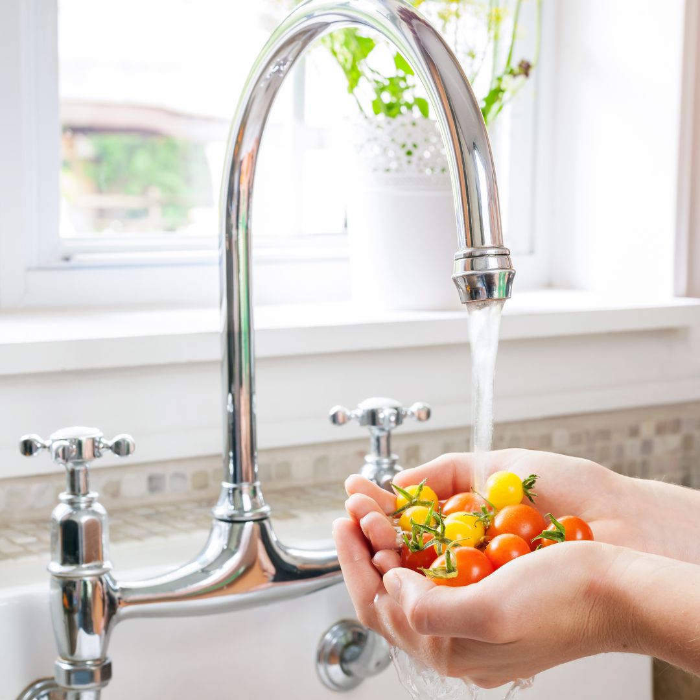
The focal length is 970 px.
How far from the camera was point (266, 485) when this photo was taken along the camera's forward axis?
1.11 meters

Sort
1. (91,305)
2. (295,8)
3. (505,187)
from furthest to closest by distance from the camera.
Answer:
(505,187) > (91,305) > (295,8)

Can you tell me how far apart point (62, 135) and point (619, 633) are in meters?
0.93

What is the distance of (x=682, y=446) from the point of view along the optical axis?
1.36 meters

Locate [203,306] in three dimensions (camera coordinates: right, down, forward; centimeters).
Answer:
(-19, -6, 128)

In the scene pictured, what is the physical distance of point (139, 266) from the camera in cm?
126

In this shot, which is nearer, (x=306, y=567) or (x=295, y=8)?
(x=295, y=8)

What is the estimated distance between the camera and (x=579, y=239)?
1.50m

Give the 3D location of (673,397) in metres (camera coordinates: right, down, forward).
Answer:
(0.44, 0.06, 1.33)

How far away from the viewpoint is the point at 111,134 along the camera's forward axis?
1.27 meters

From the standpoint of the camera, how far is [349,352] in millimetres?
1094

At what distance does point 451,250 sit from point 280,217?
30 cm

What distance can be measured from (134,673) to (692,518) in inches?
19.9

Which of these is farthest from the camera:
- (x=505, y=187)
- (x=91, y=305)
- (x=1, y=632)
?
(x=505, y=187)

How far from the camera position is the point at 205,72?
1318 millimetres

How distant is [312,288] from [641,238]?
18.6 inches

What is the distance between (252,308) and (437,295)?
457mm

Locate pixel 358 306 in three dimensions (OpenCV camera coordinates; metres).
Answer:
(0.01, -0.06, 1.25)

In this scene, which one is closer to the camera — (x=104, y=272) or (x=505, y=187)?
(x=104, y=272)

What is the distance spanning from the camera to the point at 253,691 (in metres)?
0.91

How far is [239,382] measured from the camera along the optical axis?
80 cm

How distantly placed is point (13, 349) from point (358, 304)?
48 cm

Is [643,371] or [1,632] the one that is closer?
[1,632]
